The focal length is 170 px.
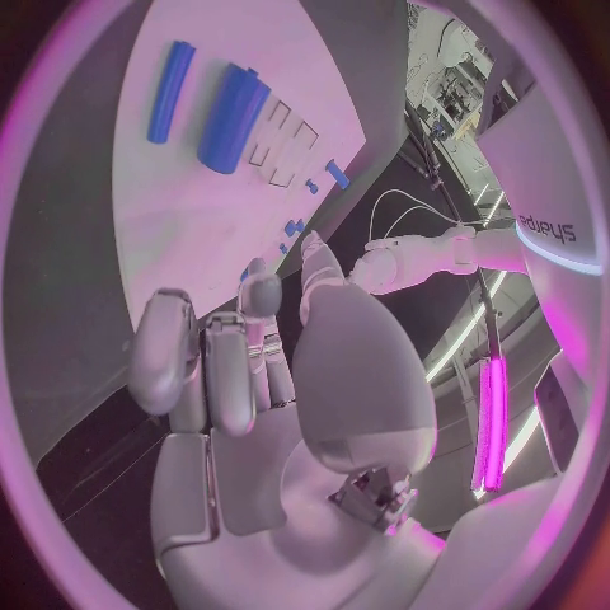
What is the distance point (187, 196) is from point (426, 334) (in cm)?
136.9

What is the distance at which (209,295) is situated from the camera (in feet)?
0.957

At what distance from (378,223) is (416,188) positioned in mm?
226

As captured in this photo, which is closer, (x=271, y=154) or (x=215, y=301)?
(x=271, y=154)

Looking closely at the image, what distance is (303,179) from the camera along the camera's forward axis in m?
0.241

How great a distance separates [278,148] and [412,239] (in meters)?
0.394

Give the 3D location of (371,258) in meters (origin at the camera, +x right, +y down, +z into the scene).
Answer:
(0.176, -0.089, 0.390)

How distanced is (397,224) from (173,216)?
2.676 feet

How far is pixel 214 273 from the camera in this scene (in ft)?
0.842

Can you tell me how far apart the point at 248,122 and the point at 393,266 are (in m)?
0.399

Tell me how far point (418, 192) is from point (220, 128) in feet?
2.740

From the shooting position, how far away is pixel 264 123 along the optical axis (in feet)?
0.381

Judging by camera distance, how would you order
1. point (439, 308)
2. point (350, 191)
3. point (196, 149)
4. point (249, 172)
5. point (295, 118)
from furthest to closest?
1. point (439, 308)
2. point (350, 191)
3. point (249, 172)
4. point (295, 118)
5. point (196, 149)

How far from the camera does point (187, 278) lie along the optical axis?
206 millimetres

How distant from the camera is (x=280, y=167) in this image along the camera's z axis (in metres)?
0.164

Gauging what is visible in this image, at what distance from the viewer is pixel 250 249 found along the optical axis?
0.973ft

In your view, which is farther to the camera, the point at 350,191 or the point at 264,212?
the point at 350,191

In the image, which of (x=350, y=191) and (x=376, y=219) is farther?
(x=376, y=219)

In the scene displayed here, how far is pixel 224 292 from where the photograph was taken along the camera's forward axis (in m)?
0.341

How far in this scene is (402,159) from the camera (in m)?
0.579

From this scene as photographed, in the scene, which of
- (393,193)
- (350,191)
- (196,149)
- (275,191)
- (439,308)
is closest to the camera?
(196,149)

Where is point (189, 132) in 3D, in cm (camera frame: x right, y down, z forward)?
(-7.8, -9.8, 8.4)

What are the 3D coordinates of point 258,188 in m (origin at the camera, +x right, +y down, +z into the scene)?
(-0.051, -0.116, 0.193)
